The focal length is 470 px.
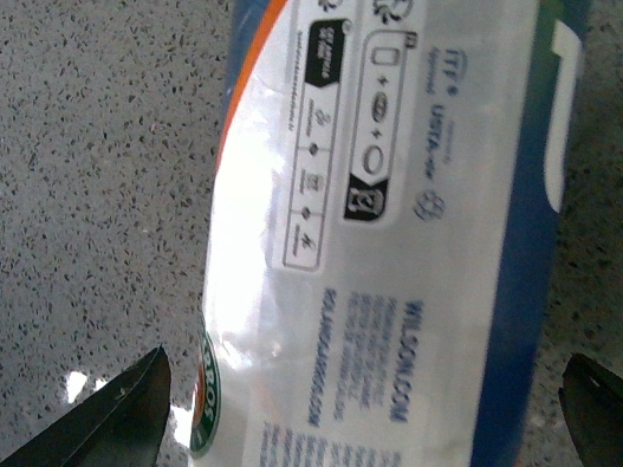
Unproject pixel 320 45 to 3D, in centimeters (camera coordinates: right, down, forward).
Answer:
(0.2, -2.9, 7.5)

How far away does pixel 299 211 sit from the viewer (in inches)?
3.00

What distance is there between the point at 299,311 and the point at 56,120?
16.2 centimetres

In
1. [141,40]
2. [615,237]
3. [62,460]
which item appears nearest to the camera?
[62,460]

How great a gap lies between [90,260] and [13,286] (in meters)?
0.043

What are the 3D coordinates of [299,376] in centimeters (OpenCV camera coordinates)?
(-0.2, 2.3, 7.6)

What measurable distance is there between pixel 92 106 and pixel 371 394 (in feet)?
0.534

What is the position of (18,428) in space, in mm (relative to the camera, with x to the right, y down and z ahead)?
(-125, 83, 197)

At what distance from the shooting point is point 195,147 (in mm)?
168

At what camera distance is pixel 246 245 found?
0.082 meters

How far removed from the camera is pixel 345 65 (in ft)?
0.242

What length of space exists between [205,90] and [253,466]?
0.421 ft

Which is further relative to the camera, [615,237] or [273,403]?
[615,237]

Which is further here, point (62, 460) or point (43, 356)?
point (43, 356)

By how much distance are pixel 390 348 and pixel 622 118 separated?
99 mm

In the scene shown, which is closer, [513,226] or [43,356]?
[513,226]

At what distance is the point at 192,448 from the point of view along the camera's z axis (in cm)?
9.4

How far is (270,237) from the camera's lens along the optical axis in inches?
3.10

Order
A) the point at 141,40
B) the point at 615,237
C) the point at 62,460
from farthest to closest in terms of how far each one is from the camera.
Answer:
the point at 141,40 > the point at 615,237 > the point at 62,460

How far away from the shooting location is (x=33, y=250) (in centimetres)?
19.4

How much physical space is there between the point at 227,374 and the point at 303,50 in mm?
57

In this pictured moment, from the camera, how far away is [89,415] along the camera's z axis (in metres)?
0.074

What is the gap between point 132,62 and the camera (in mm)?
178
